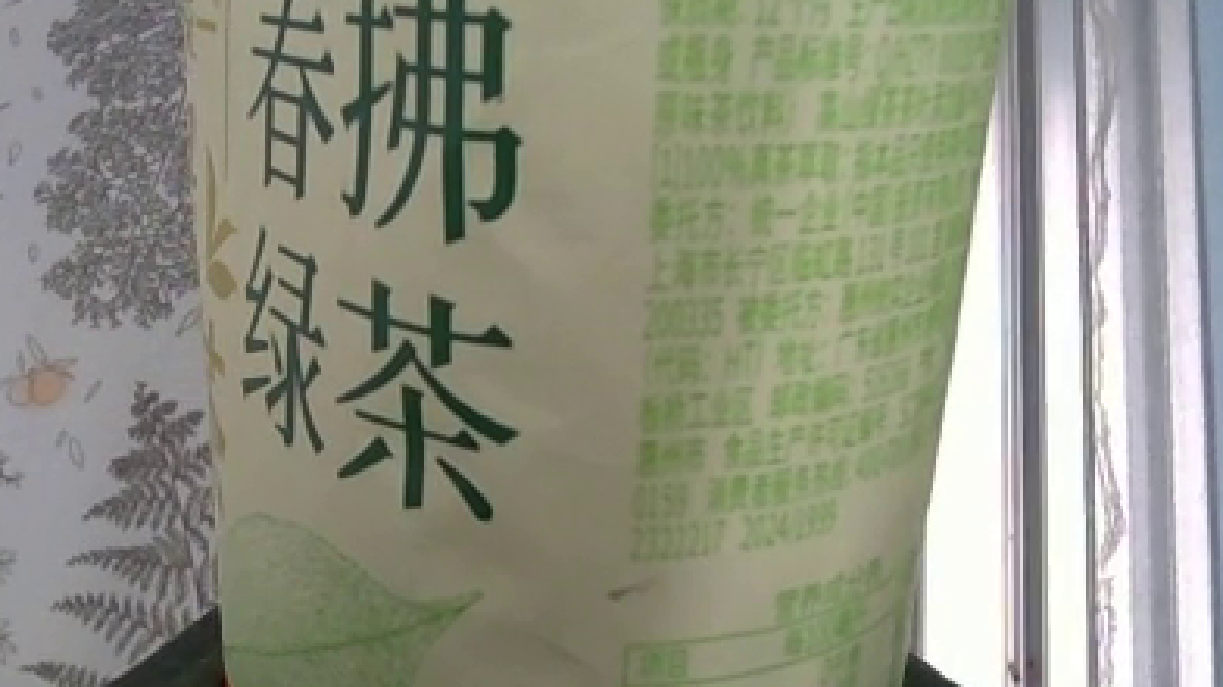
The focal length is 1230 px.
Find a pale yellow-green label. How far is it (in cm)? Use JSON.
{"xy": [597, 29], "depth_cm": 6.0}
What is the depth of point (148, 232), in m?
0.351
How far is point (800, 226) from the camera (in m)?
0.065
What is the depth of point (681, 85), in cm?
6.1
